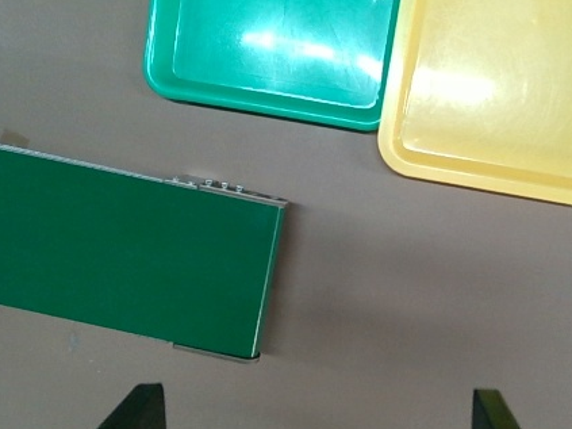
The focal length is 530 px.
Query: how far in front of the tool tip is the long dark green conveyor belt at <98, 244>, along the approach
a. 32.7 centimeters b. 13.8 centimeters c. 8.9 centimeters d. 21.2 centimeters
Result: a
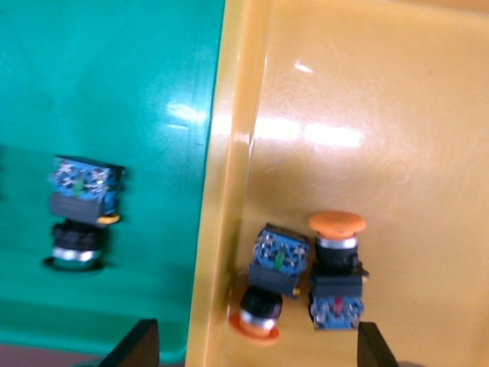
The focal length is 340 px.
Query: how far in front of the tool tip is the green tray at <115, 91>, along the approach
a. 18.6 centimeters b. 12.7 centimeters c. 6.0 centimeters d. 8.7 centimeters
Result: d
